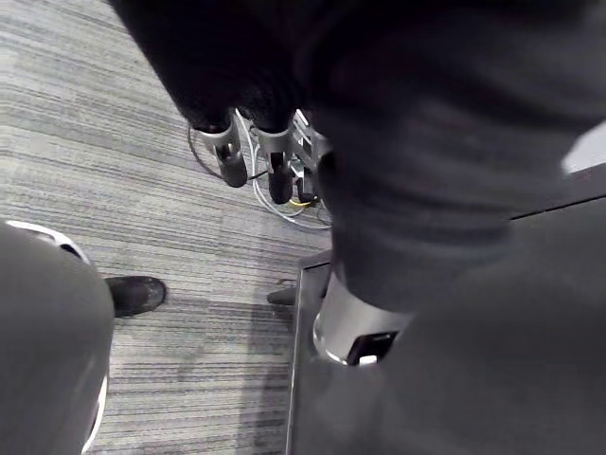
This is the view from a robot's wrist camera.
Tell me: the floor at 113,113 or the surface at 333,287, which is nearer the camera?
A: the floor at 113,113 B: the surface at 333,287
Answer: B
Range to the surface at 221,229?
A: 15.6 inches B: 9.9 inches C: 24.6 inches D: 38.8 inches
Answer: C
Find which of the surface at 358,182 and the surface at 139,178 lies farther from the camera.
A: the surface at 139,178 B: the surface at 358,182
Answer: A
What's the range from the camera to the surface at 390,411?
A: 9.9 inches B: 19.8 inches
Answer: A
